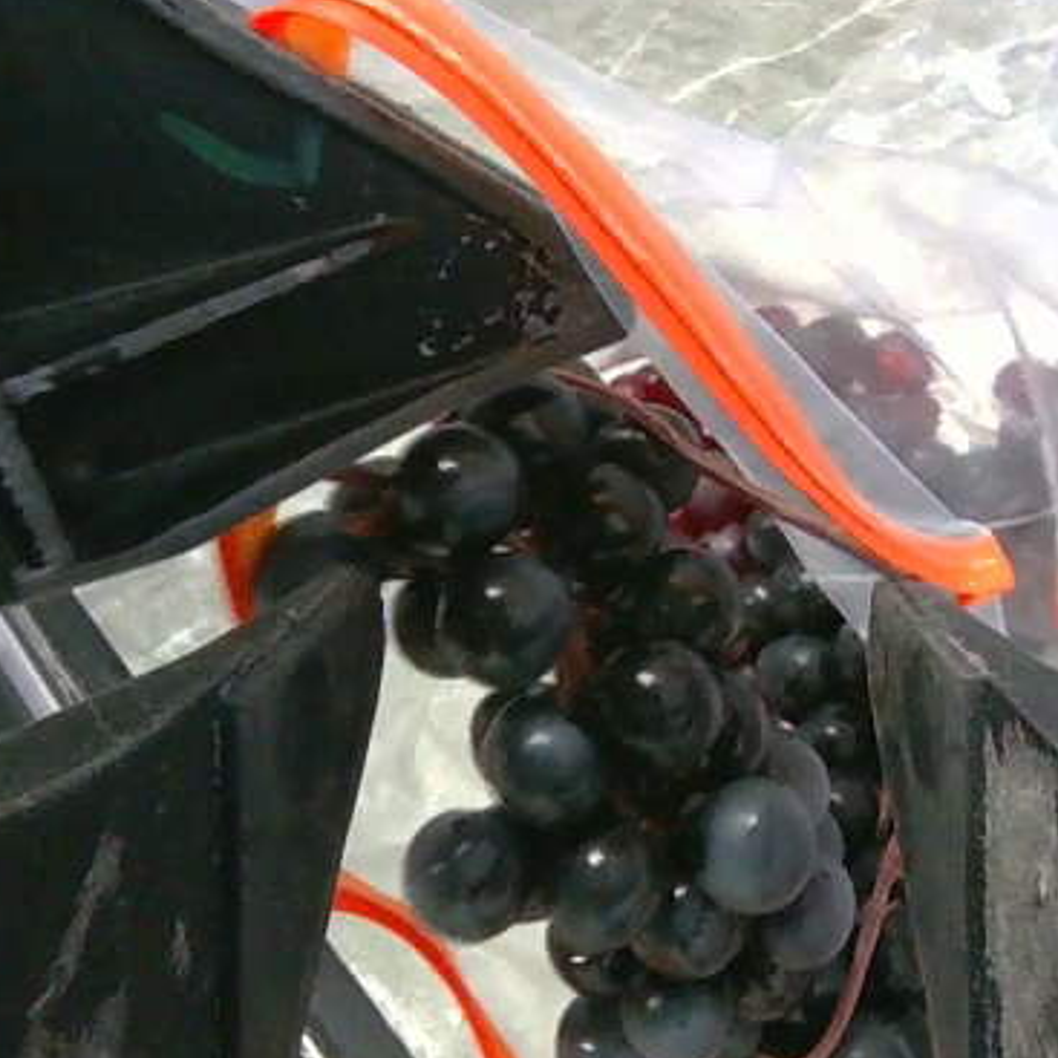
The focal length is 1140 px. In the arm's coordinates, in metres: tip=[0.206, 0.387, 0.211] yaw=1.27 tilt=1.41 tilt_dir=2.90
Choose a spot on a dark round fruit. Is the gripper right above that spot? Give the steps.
Dark round fruit: pixel (468, 877)
Where the gripper would land: (670, 614)
Offset right in the image: about -0.029 m
Offset up in the image: about -0.033 m
Image right, in the arm's axes = (cos(yaw), sin(yaw)) = (cos(1.27), sin(1.27)) = (0.296, 0.955)
Image up, in the arm's axes = (-sin(yaw), cos(yaw)) = (-0.955, 0.296)
Move = offset right * image right + offset up * image up = -0.029 * (0.296, 0.955) + (-0.033) * (-0.955, 0.296) = (0.023, -0.037) m
Target = tip + move = (0.206, 0.387) + (0.023, -0.037) = (0.229, 0.350) m
Distance to move = sqrt(0.023^2 + (-0.037)^2) = 0.044 m
Lined up (within 0.02 m)? 0.044 >= 0.02, so no
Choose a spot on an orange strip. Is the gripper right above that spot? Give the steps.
Orange strip: pixel (393, 12)
Where the gripper would land: (670, 614)
Offset right in the image: about -0.006 m
Offset up in the image: about 0.043 m
Image right, in the arm's axes = (cos(yaw), sin(yaw)) = (cos(1.27), sin(1.27)) = (0.296, 0.955)
Image up, in the arm's axes = (-sin(yaw), cos(yaw)) = (-0.955, 0.296)
Move = offset right * image right + offset up * image up = -0.006 * (0.296, 0.955) + 0.043 * (-0.955, 0.296) = (-0.043, 0.007) m
Target = tip + move = (0.206, 0.387) + (-0.043, 0.007) = (0.163, 0.394) m
Distance to move = sqrt((-0.043)^2 + 0.007^2) = 0.044 m
Lined up (within 0.02 m)? 0.044 >= 0.02, so no
